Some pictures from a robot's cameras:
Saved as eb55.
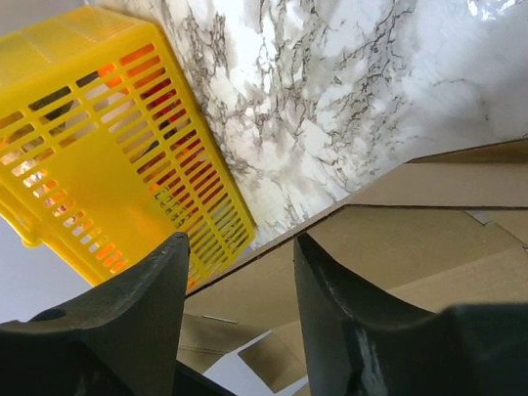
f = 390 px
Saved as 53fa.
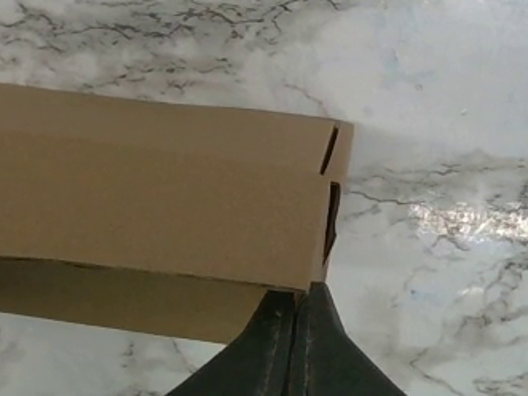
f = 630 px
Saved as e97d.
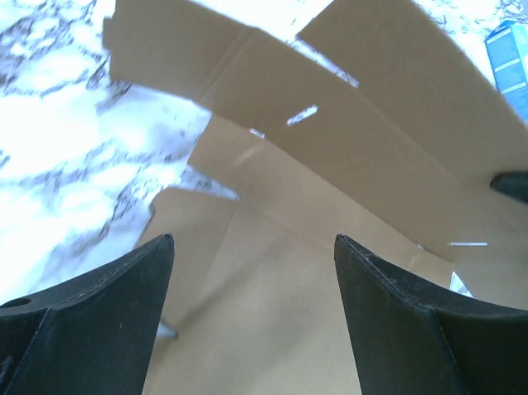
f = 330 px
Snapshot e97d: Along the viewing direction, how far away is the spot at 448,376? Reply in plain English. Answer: The spot at 448,376 sits about 6.0 centimetres away.
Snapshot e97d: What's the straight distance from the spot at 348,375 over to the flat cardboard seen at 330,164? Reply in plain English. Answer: Somewhere around 15.6 centimetres.
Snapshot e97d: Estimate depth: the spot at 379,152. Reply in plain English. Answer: Looks like 18.5 centimetres.
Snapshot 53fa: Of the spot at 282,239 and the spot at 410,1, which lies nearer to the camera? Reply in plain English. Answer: The spot at 282,239 is the nearer one.
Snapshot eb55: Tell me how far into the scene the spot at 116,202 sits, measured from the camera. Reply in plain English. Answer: I'd estimate 45.1 centimetres.
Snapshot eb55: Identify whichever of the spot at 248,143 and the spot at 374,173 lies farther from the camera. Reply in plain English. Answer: Probably the spot at 248,143.
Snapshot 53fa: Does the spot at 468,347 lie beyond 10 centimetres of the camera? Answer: Yes.
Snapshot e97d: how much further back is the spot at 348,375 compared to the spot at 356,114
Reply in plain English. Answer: Depth difference is 7.2 centimetres.
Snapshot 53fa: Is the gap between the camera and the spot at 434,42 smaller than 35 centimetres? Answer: Yes.
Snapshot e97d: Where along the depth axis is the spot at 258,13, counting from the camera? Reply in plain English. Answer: The depth is 24.7 centimetres.
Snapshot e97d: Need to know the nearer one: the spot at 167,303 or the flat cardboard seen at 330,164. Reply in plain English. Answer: That's the spot at 167,303.
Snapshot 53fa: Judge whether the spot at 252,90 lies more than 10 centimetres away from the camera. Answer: Yes.
